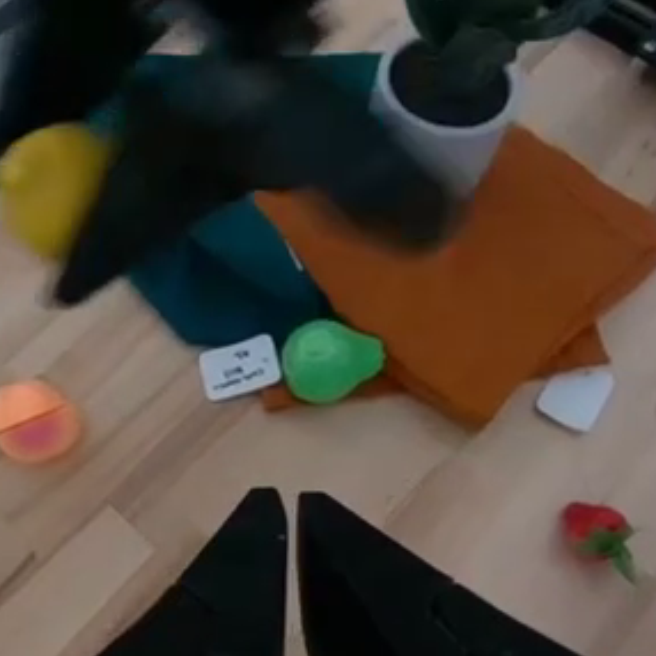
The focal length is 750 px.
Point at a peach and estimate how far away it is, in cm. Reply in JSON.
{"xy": [30, 418], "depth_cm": 43.2}
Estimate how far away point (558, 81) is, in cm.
59.3
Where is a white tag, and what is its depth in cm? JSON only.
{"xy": [237, 365], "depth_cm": 48.7}
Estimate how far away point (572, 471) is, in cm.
46.0
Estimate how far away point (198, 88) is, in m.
0.177
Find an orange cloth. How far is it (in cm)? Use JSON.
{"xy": [519, 255], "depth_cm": 51.3}
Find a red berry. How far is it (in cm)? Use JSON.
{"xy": [595, 533], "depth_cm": 41.7}
